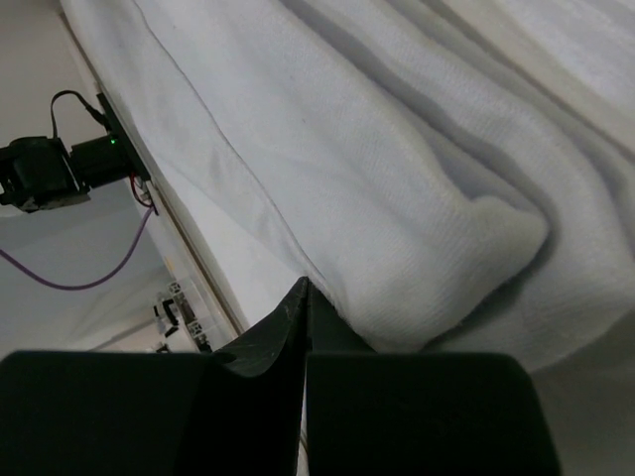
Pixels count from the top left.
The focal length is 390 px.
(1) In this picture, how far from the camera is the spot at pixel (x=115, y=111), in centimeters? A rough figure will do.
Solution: The spot at pixel (x=115, y=111) is at a depth of 52 centimeters.
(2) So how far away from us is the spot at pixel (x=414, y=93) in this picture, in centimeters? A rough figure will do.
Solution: The spot at pixel (x=414, y=93) lies at roughly 8 centimeters from the camera.
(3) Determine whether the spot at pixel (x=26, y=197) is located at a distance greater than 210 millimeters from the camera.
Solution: yep
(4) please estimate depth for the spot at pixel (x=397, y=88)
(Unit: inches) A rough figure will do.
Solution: Measured from the camera, the spot at pixel (x=397, y=88) is 3 inches away.
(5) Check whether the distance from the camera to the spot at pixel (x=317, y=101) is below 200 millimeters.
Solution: yep
